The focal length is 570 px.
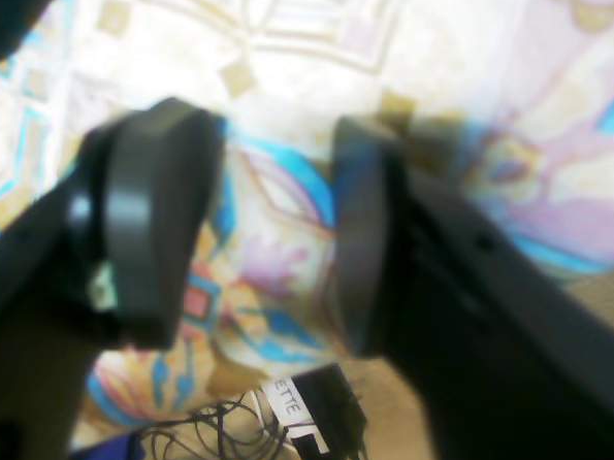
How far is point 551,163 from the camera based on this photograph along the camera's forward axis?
11.5 cm

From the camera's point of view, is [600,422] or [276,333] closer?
[600,422]

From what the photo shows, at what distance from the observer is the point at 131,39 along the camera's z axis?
124 mm

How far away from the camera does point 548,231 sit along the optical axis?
0.388 ft

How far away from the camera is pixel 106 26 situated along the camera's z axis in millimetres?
125

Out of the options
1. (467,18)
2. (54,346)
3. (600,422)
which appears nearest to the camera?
(600,422)

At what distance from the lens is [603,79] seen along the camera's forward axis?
10.9 cm

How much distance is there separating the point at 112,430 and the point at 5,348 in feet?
0.329

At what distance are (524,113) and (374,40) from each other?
1.28 inches

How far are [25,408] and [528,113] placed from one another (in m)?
0.100

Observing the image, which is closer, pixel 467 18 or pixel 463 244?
pixel 463 244

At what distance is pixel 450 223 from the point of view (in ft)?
0.275

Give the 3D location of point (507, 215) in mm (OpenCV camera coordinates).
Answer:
(40, -3, 119)

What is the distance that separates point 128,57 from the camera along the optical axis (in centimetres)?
12.6

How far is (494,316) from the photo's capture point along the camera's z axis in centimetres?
6.8

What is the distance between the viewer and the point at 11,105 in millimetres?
134

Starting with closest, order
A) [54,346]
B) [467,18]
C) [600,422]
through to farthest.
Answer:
[600,422], [54,346], [467,18]

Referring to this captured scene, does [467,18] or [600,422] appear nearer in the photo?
[600,422]

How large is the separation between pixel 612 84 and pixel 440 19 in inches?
1.32

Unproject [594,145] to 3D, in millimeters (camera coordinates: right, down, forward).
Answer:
(54, -16, 112)

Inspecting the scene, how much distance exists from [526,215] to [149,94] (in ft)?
0.281

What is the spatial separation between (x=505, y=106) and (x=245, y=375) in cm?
8.6

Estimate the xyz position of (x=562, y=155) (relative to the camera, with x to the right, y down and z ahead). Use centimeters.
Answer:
(4.9, -1.5, 11.4)
